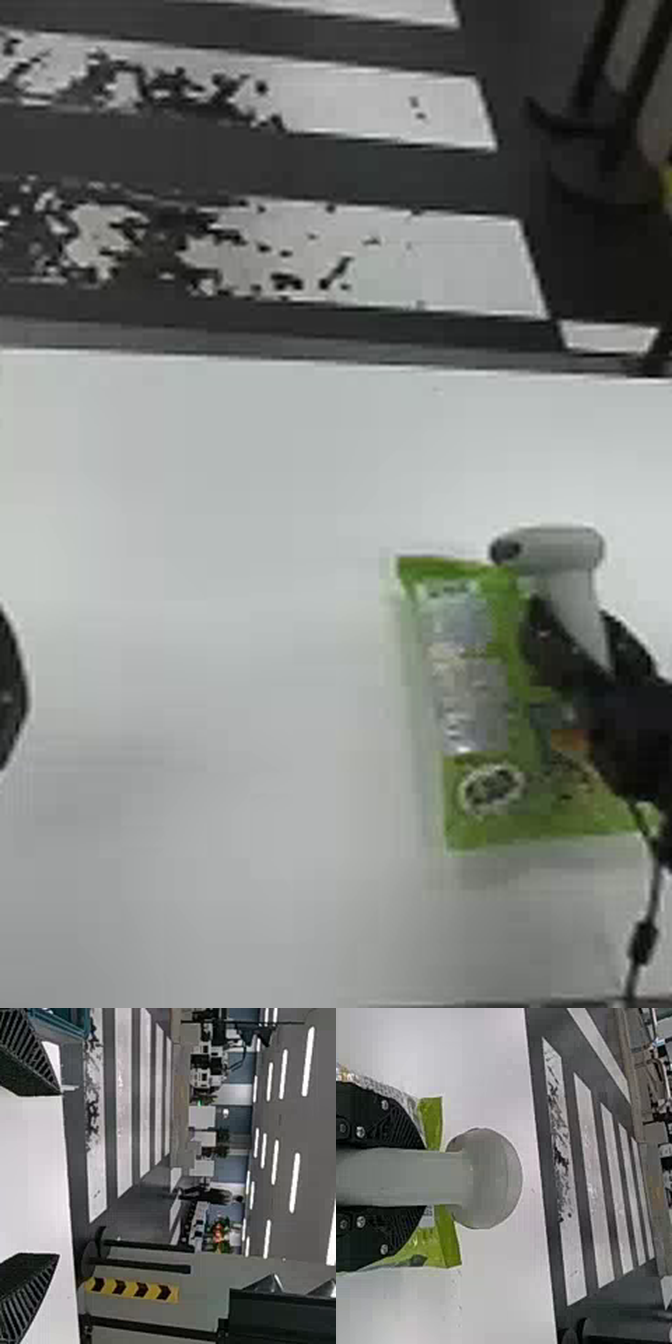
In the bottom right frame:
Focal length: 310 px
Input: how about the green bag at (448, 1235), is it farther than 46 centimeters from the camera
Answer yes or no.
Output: no
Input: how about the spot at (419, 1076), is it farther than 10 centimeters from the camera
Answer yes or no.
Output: yes
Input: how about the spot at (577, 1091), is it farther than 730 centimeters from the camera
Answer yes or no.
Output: no
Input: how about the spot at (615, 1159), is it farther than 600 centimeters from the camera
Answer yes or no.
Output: no
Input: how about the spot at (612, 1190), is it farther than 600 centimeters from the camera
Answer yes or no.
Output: no
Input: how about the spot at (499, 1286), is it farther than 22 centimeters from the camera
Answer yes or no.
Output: yes
